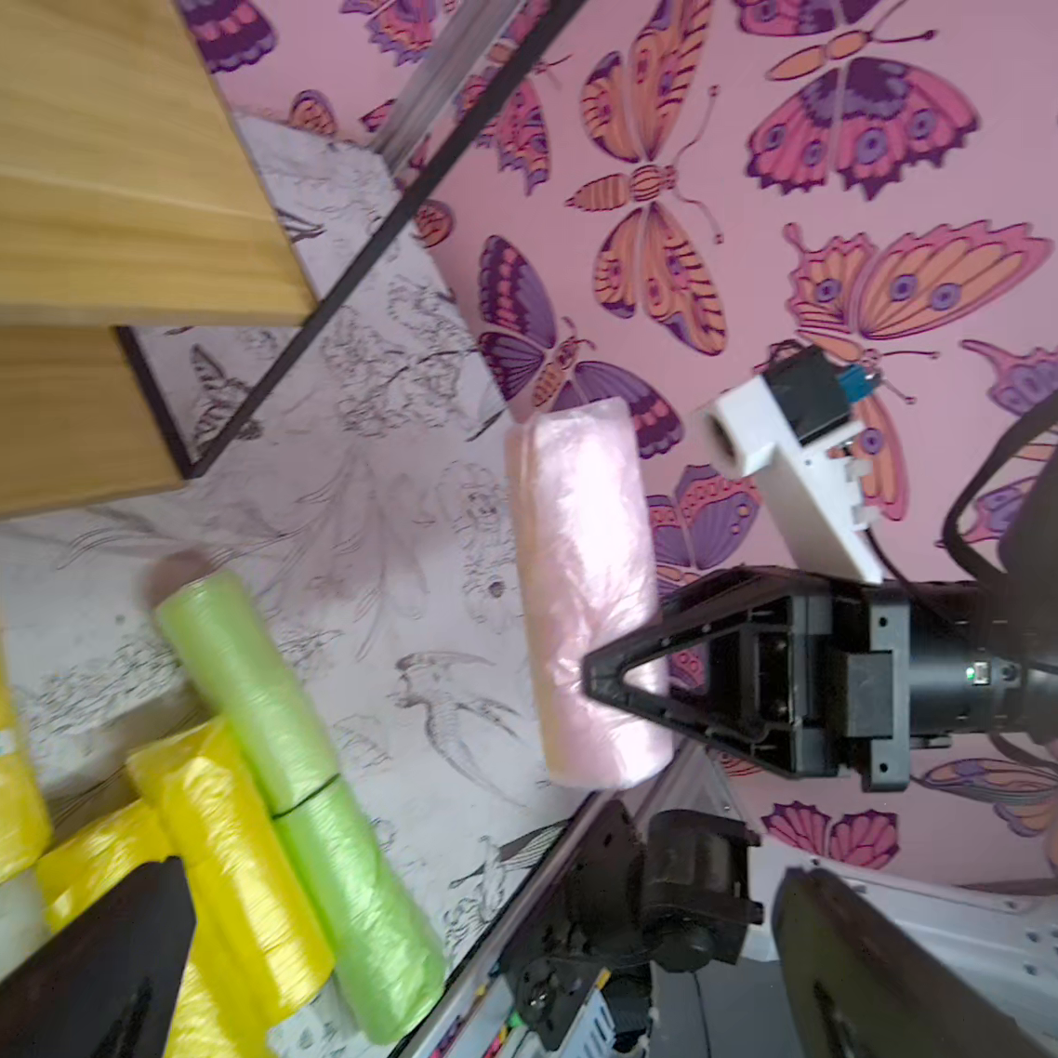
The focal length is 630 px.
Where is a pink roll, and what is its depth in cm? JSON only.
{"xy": [587, 571], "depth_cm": 22.7}
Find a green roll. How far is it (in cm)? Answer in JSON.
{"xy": [376, 927], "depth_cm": 35.4}
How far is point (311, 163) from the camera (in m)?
0.672
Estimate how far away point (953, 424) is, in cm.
55.3
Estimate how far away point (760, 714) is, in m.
0.225
